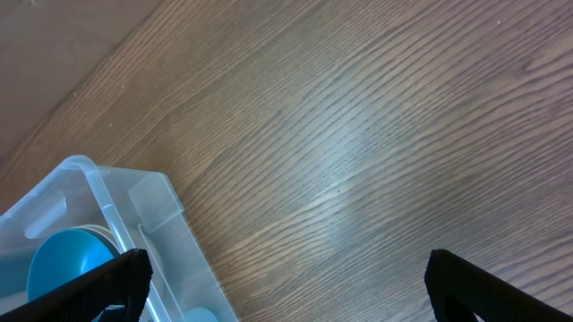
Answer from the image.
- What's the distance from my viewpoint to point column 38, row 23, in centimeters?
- Approximately 38.9 cm.
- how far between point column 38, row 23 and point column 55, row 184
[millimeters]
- The distance is about 228 mm.
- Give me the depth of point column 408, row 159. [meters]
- Roughly 0.336 m from the viewpoint.
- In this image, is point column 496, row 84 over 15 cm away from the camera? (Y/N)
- Y
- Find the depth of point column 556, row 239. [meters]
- 0.292 m, roughly.
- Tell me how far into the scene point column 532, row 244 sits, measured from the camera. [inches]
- 11.7 in or so.
